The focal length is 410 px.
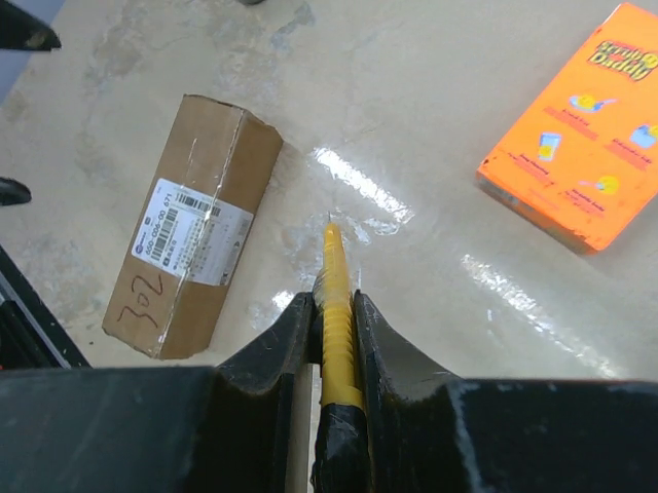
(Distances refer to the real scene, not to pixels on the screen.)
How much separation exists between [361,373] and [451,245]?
0.281 meters

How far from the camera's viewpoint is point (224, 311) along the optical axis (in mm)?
412

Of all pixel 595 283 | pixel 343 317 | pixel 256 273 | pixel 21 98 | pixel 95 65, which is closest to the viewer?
pixel 343 317

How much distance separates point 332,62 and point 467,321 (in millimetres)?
283

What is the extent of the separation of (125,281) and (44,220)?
24.5 centimetres

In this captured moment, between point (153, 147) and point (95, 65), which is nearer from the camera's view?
point (153, 147)

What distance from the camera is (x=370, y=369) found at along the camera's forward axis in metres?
0.083

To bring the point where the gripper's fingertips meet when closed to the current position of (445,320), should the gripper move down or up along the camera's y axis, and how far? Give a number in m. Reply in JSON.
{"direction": "down", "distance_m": 0.040}

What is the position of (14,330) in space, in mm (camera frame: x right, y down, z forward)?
(-402, 97, 498)

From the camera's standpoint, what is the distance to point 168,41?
1.585 ft

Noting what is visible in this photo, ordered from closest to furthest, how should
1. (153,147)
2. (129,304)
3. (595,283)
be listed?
(595,283) → (129,304) → (153,147)

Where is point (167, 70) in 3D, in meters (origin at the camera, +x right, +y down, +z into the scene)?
(-0.203, -0.217, 0.477)

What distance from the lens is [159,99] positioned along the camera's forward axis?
1.560 ft

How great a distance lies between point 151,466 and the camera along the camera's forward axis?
2.9 cm

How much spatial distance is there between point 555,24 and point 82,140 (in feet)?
1.774

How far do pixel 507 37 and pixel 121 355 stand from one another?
0.505m

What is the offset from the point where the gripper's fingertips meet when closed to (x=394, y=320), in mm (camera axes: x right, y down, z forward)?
(51, 42, 206)

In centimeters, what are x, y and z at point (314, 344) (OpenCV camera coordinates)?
(-0.7, 2.7, 12.1)

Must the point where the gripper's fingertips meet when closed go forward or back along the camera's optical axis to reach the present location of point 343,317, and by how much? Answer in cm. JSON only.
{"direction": "back", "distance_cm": 3.0}

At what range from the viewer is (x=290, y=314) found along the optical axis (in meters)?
0.119

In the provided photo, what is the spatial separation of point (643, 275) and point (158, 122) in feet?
1.642

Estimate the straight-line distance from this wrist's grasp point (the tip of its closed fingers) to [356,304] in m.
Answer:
0.020

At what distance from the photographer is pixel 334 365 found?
10.2 cm

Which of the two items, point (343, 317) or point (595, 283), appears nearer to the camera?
point (343, 317)

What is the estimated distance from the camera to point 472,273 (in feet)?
1.110

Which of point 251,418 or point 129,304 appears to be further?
point 129,304

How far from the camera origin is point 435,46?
1.222 feet
